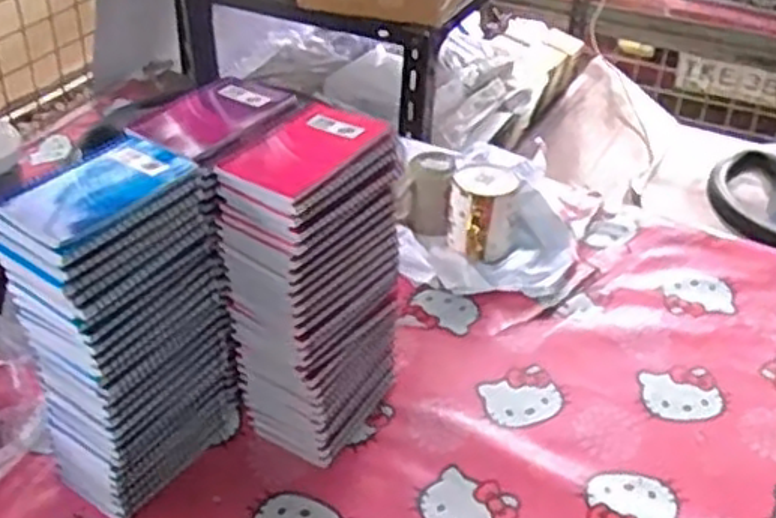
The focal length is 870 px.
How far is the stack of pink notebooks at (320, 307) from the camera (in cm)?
77.9
